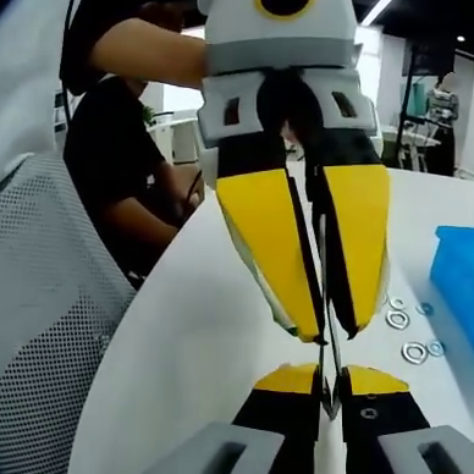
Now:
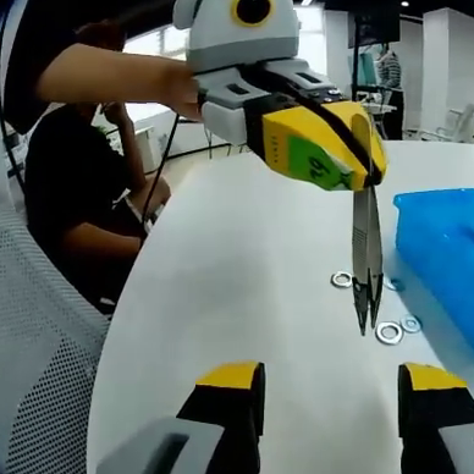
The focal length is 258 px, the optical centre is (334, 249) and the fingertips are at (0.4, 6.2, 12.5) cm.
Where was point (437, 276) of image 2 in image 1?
[466, 308]
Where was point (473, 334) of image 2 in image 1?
out of view
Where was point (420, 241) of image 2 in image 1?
[455, 272]
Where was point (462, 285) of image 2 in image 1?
out of view
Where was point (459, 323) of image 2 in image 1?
out of view
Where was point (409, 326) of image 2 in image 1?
[434, 350]
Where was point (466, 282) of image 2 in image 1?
out of view
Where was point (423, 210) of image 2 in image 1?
[461, 244]
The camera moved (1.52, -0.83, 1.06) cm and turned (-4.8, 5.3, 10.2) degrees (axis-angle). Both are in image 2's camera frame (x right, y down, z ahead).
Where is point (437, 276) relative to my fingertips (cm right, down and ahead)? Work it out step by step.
Match in image 1: (466, 308)
Lens distortion: too large to triangulate
Estimated depth ≈ 18.8 cm
Right of the camera ≈ 8.1 cm
Down from the camera ≈ 2.1 cm
Offset = (right, down, depth) - fingertips = (8.1, 2.1, 18.8) - (0.4, 6.2, 12.5) = (7.7, -4.1, 6.3) cm
Between the fingers? no
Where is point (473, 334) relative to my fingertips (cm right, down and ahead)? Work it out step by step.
Match in image 1: out of view, so can't triangulate
Estimated depth ≈ 15.2 cm
Right of the camera ≈ 9.6 cm
Down from the camera ≈ 5.9 cm
Offset = (right, down, depth) - fingertips = (9.6, 5.9, 15.2) - (0.4, 6.2, 12.5) = (9.2, -0.3, 2.7) cm
Between the fingers? no
